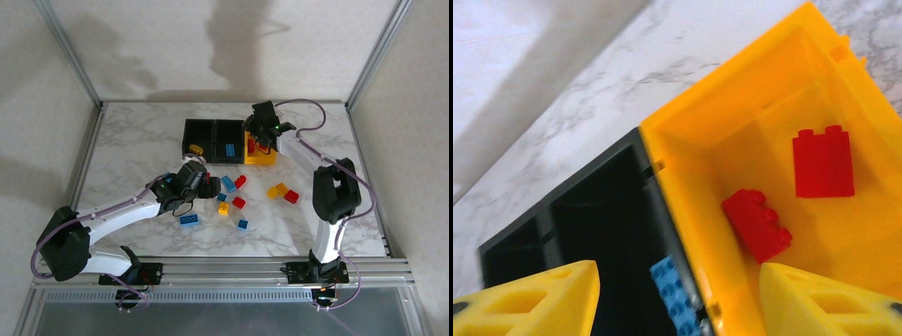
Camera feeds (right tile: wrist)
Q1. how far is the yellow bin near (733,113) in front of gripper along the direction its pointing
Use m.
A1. 0.131 meters along the approach axis.

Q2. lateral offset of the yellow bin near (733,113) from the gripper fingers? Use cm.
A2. Approximately 3.9 centimeters right.

